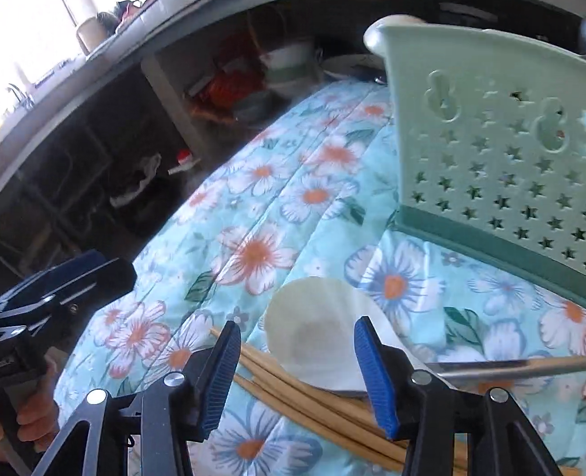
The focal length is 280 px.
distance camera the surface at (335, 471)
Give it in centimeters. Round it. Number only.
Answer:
10
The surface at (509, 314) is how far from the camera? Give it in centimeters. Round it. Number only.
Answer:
12
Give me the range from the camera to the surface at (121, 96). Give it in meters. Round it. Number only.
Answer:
0.90
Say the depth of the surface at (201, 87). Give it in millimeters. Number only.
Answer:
704
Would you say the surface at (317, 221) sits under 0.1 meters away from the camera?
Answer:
no
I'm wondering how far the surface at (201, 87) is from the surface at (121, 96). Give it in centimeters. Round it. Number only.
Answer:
52
